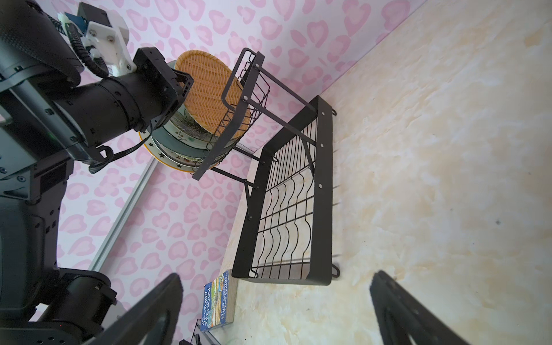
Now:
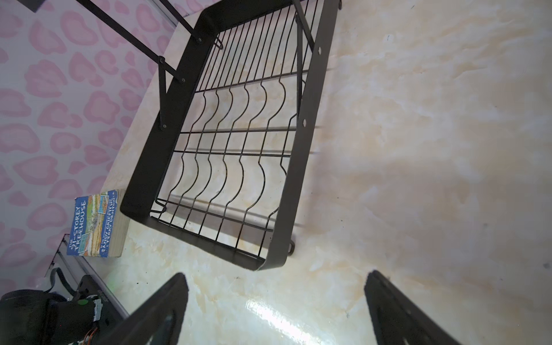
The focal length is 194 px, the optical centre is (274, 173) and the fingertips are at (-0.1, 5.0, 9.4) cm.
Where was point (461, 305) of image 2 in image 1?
[454, 273]
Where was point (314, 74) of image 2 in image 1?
[321, 158]
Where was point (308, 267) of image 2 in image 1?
[351, 283]
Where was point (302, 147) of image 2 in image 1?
[323, 201]
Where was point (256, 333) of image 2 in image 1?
out of view
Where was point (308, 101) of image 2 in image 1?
[320, 174]
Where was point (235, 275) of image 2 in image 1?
[306, 308]
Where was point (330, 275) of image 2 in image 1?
[366, 284]
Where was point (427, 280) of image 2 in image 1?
[428, 263]
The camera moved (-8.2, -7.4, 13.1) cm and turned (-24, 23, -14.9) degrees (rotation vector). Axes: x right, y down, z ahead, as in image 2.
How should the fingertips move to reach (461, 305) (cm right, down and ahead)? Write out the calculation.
Same point in image 1: (454, 273)
Lens distortion: small
With the camera's turn undone = (454, 273) rotated by (24, -23, 14.9) degrees = (320, 195)
Parallax in x = 320 - 461 = -141 px
Pixels from centre = 320 - 274 = 46 px
Depth = (focal length · move right - pixels from centre · move ahead) / parallax = (194 · (-8.2) - 46 · 13.1) / (-141) = (-1590.8 - 602.6) / (-141) = -2193.4 / (-141) = 15.6 cm
Right of the camera ≈ 15.1 cm
Down from the camera ≈ 10.0 cm
Offset = (right, down, depth) - fingertips = (15.1, 10.0, 15.6) - (-0.1, 5.0, 9.4) = (15.2, 5.0, 6.2) cm
Between the fingers? no
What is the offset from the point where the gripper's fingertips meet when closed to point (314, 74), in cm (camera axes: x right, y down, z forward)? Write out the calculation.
Same point in image 1: (321, 158)
Lens distortion: small
With the camera's turn undone = (321, 158) rotated by (24, -23, 14.9) degrees = (257, 73)
Parallax in x = 257 - 314 = -57 px
Pixels from centre = 257 - 274 = -17 px
Depth = (focal length · move right - pixels from centre · move ahead) / parallax = (194 · (-8.2) - (-17) · 13.1) / (-57) = (-1590.8 - (-222.7)) / (-57) = -1368.1 / (-57) = 24.0 cm
Right of the camera ≈ 5.0 cm
Down from the camera ≈ -11.6 cm
Offset = (right, down, depth) - fingertips = (5.0, -11.6, 24.0) - (-0.1, 5.0, 9.4) = (5.1, -16.6, 14.6) cm
Between the fingers? no
